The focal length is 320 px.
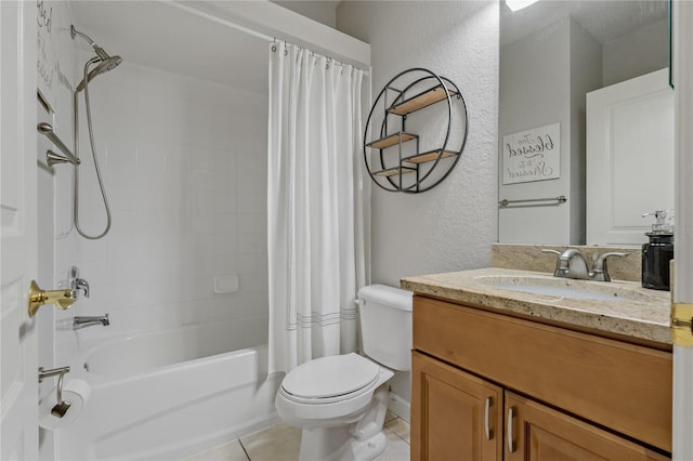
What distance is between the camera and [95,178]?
201 centimetres

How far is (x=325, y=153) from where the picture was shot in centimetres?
185

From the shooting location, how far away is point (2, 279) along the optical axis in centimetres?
44

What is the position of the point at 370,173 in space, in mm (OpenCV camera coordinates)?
(147, -344, 1948)

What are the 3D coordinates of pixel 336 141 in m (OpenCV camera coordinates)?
(-0.06, -0.53, 1.93)

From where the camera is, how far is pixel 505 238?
4.49 feet

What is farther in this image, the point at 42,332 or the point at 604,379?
the point at 42,332

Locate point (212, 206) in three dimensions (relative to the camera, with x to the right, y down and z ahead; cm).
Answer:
(-101, -18, 243)

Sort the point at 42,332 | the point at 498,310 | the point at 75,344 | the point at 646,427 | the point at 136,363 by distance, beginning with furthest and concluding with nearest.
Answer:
the point at 136,363 > the point at 75,344 > the point at 42,332 > the point at 498,310 > the point at 646,427

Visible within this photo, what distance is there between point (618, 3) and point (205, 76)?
7.59ft

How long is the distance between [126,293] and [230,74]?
1.65 metres

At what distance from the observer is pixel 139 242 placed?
7.10 feet

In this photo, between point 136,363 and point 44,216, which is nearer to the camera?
point 44,216

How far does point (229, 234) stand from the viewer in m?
2.49

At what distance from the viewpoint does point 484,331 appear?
33.4 inches

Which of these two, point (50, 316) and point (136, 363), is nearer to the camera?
point (50, 316)

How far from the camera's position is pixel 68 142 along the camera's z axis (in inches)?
62.8

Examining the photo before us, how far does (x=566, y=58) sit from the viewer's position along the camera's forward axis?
1.21 meters

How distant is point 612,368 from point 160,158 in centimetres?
253

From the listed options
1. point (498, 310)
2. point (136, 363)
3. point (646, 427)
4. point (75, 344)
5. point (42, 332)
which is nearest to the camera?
point (646, 427)

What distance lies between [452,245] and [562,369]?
2.98ft

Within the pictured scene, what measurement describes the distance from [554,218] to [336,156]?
3.83ft

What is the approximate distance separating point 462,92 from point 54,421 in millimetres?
2006
